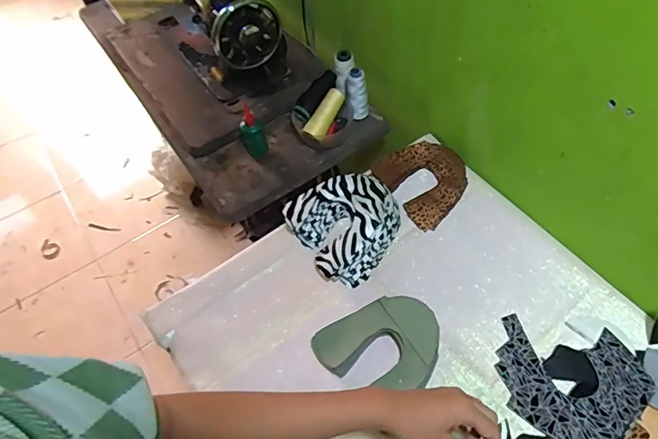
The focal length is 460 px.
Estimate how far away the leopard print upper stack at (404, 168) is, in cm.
86.2
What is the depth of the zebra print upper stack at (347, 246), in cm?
78.6
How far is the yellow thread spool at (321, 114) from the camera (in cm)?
91.9
